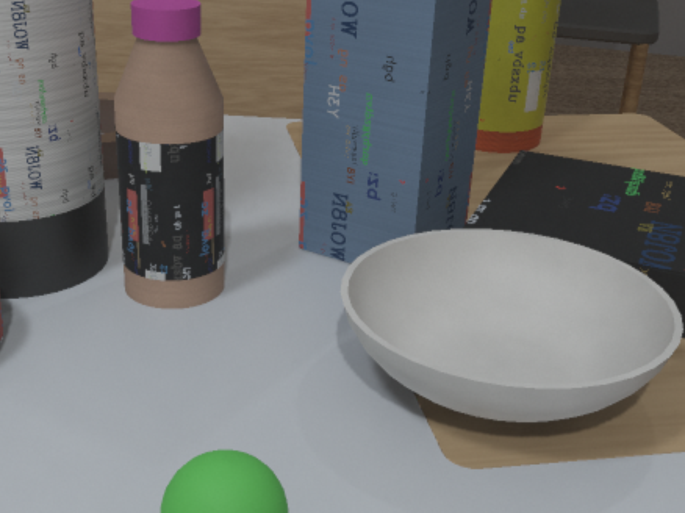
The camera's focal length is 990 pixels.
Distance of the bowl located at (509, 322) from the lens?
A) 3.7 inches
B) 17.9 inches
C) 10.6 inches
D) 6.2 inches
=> B) 17.9 inches
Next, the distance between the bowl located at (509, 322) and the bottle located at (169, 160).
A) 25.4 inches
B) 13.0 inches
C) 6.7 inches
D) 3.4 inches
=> C) 6.7 inches
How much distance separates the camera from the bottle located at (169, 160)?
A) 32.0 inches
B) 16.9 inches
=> B) 16.9 inches
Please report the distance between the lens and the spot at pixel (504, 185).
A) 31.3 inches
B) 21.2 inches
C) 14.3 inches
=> B) 21.2 inches
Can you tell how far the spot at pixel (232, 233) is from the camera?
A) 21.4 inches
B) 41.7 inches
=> A) 21.4 inches
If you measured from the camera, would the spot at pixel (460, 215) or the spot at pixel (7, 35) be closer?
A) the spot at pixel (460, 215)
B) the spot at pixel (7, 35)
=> B) the spot at pixel (7, 35)
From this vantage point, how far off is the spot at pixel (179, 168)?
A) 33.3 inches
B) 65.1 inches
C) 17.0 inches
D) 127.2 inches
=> C) 17.0 inches
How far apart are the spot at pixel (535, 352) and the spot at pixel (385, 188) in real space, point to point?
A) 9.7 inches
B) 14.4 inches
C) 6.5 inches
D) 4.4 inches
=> D) 4.4 inches
